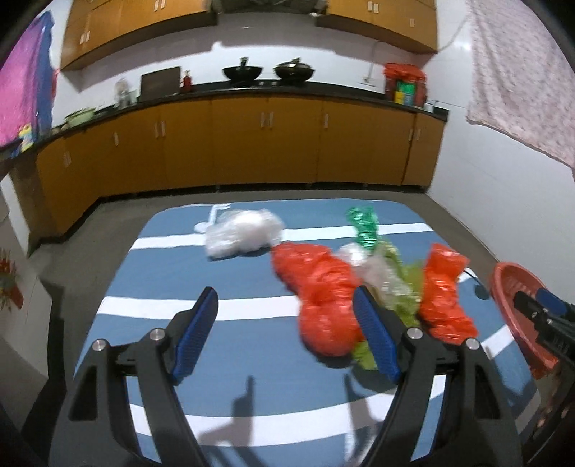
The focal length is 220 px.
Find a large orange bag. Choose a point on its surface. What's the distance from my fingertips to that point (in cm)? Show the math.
Where the fingertips would meet: at (285, 292), depth: about 13.1 cm
Large orange bag: at (320, 291), depth: about 17.8 cm
Forward = object depth - fingertip depth = 17.8 - 13.1 = 4.7 cm
Right of the fingertips: about 2.8 cm
Down from the fingertips: about 1.2 cm
Total distance = sqrt(forward^2 + right^2 + down^2) = sqrt(4.7^2 + 2.8^2 + 1.2^2) = 5.6 cm
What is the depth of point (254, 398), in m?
0.14
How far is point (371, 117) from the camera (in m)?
1.34
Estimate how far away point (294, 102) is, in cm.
125.0
